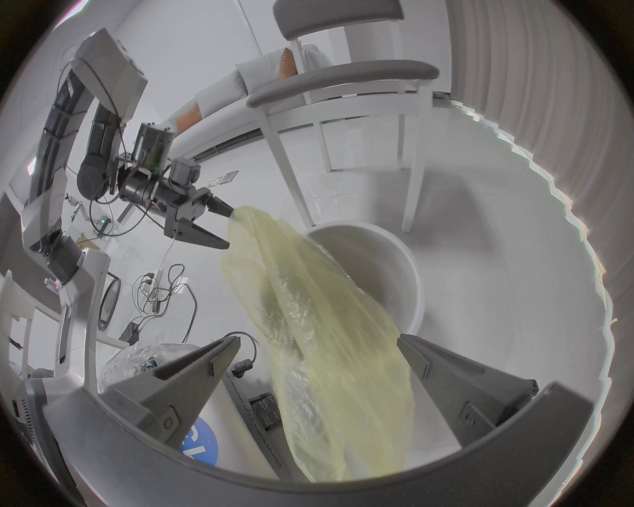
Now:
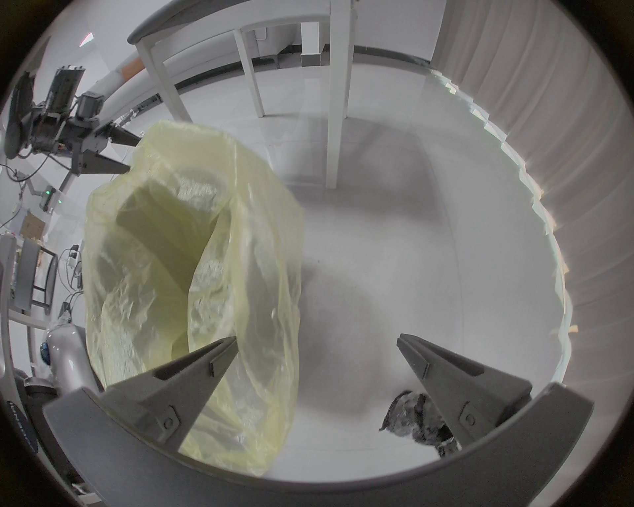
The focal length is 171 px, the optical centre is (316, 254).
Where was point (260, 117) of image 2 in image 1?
[328, 172]
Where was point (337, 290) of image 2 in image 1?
[424, 311]
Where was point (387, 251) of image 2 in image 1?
[457, 278]
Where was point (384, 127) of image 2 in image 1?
[433, 173]
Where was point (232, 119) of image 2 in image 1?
[303, 174]
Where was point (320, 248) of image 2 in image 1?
hidden
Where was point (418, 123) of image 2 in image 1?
[458, 163]
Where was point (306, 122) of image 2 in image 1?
[370, 175]
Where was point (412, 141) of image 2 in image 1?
[458, 183]
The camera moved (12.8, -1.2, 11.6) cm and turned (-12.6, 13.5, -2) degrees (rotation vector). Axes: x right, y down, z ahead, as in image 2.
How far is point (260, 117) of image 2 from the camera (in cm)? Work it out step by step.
Same point in image 1: (328, 172)
Lens distortion: too large to triangulate
Depth ≈ 56.4 cm
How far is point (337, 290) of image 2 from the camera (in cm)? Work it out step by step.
Same point in image 1: (424, 311)
Lens distortion: too large to triangulate
Depth ≈ 33.2 cm
